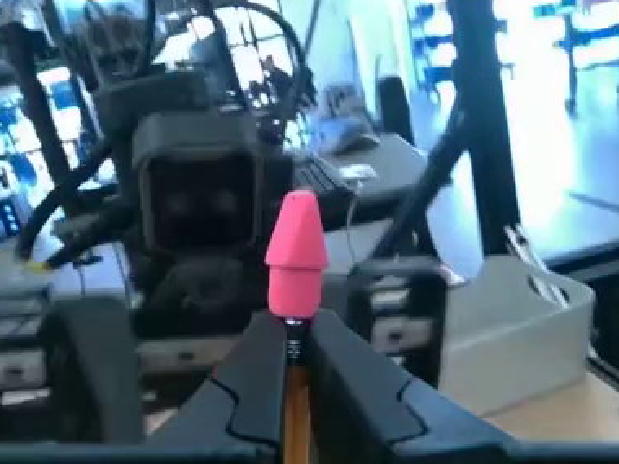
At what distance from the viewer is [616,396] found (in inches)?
18.79

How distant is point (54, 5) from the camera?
861 millimetres

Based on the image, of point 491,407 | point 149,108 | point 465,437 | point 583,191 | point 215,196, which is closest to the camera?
point 465,437

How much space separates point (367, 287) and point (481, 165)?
1.373 ft

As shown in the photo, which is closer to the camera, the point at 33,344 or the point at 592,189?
the point at 33,344

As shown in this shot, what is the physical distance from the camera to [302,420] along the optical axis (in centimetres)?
9.7

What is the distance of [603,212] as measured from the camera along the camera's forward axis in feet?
10.013

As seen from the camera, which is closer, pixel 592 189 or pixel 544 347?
pixel 544 347

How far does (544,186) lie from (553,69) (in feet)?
5.598

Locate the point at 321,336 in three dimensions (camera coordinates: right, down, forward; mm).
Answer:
(2, 18, 94)

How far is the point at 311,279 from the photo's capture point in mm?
104

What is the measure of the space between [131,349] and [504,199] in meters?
0.511

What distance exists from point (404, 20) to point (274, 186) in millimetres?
4786

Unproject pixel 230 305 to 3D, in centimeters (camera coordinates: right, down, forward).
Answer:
(-3.2, 2.9, 20.5)

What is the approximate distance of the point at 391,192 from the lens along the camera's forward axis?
3.340 feet

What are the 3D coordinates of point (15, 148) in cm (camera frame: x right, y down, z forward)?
(-267.7, -76.1, 452.4)

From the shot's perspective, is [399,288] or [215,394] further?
[399,288]

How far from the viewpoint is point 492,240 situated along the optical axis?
61.5 cm

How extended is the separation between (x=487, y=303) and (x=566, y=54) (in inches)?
191.31

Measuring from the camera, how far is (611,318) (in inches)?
25.83

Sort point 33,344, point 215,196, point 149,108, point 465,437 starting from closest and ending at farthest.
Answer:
1. point 465,437
2. point 33,344
3. point 215,196
4. point 149,108

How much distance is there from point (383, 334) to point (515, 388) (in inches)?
12.82

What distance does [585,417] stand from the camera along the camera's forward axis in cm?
46.0
